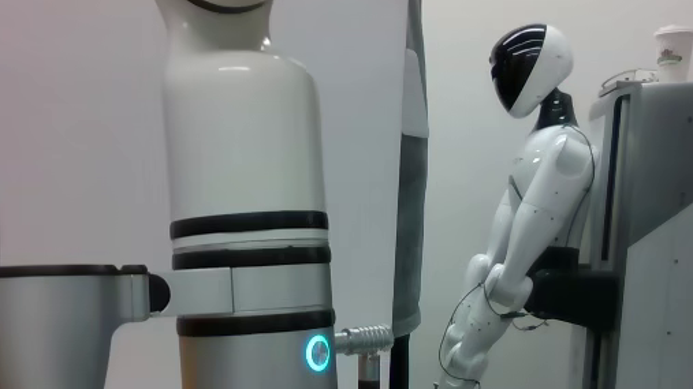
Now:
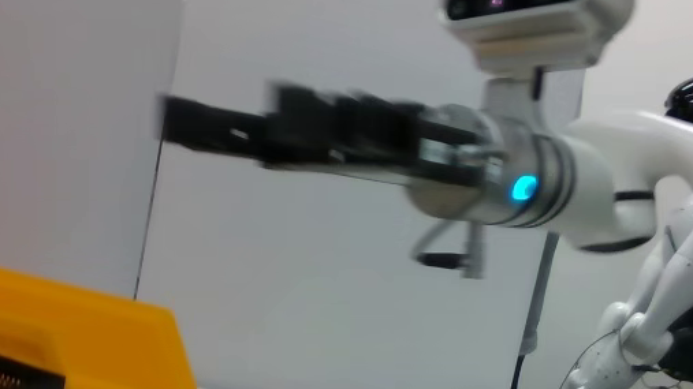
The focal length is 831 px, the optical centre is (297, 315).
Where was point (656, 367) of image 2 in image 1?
[523, 312]
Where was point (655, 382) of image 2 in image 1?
[524, 324]
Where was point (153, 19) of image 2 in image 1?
out of view
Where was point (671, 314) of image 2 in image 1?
[527, 260]
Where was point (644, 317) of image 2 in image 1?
[503, 267]
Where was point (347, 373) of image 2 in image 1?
out of view
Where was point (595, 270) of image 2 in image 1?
[453, 226]
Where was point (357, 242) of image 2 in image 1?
hidden
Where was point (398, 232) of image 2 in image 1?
hidden
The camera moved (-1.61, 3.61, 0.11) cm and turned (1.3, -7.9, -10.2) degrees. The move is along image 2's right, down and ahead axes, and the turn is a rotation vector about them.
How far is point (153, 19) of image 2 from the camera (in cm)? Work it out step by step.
In image 1: out of view, so can't triangulate
Depth ≈ 83.3 cm
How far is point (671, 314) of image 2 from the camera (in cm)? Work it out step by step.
In image 1: (527, 260)
Lens distortion: small
Without the rotation = (527, 260) rotated by (-1.3, 7.9, 10.2) degrees = (660, 331)
Shift in y = 331 - 314 = 17 px
Pixels from centre = 331 - 315 = 16 px
Depth = (focal length × move down - pixels from centre × move ahead) / shift = (831 × 3.61 - 16 × 0.11) / 17 = (2999.91 - 1.76) / 17 = 2998.15 / 17 = 176.4 cm
